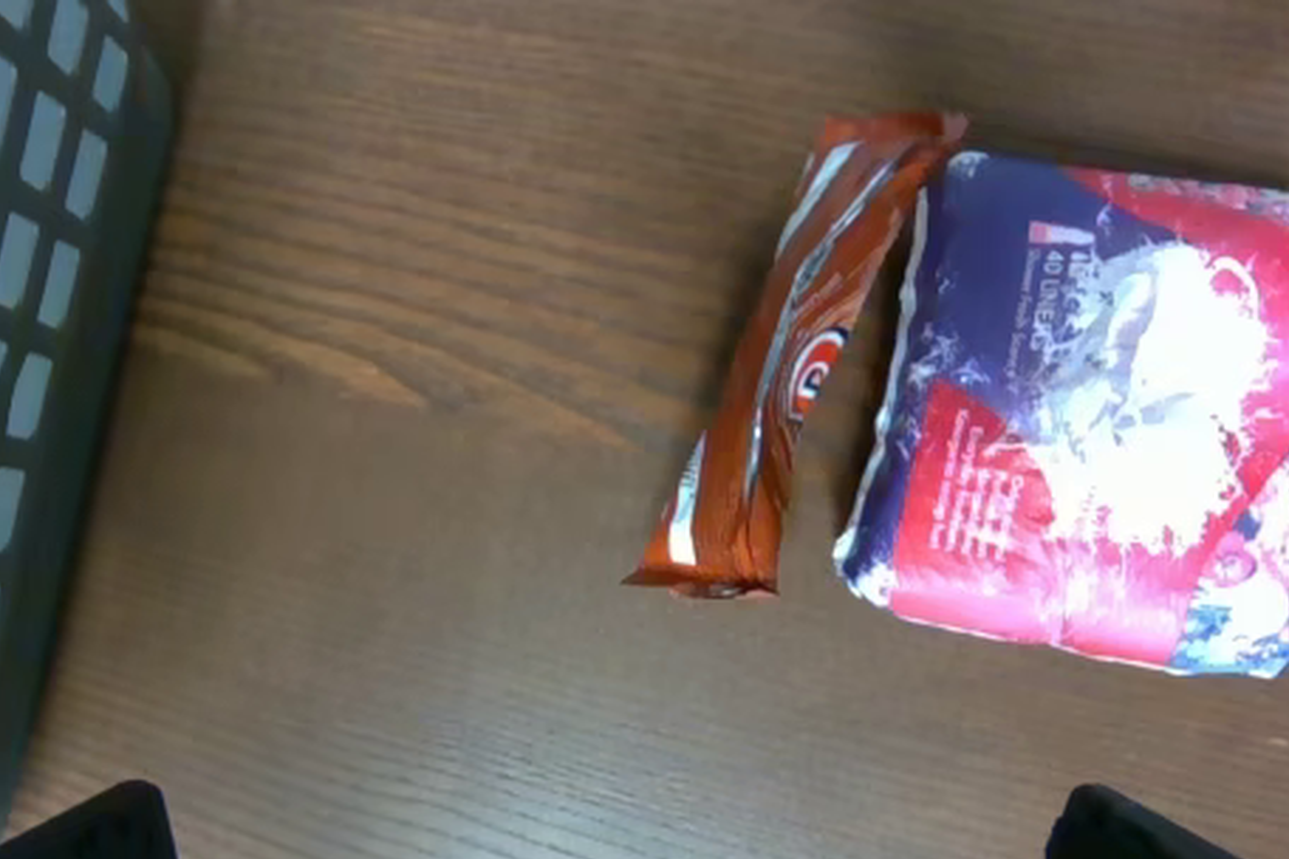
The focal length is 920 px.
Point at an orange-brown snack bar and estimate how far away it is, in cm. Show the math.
Position in the image: (795, 357)
Opposite edges: (695, 597), (904, 114)
Apparent span = √((904 − 695)² + (597 − 114)²) = 526 px
Real span ≈ 17.3 cm
Depth = focal length × real span / apparent span = 920 × 17.3 / 526 = 30.3 cm
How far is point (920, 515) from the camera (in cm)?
25.0
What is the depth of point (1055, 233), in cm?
25.1
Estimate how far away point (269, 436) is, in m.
0.34
